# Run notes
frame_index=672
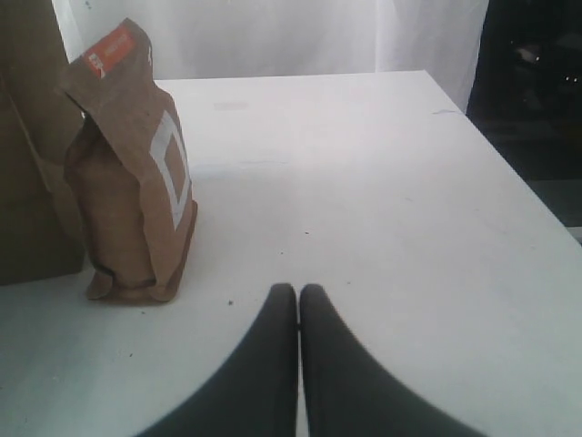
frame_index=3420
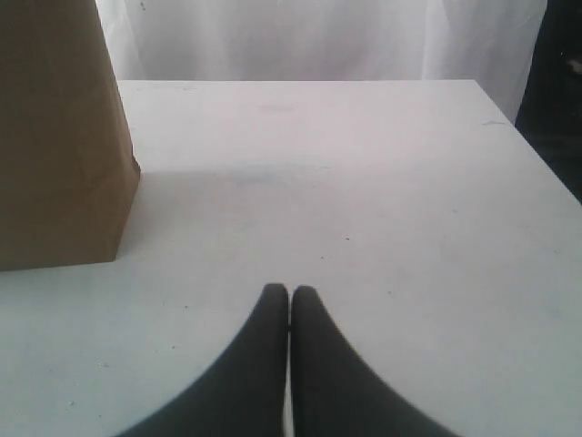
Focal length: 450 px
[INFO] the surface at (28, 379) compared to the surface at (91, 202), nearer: The surface at (28, 379).
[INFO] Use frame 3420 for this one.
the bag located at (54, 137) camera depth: 30.2 cm.
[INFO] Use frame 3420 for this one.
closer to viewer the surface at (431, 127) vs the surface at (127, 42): The surface at (431, 127).
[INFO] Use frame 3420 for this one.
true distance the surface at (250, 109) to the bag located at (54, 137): 35.9 cm.
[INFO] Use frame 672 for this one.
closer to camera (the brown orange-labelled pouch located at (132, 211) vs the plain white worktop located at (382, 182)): The brown orange-labelled pouch.
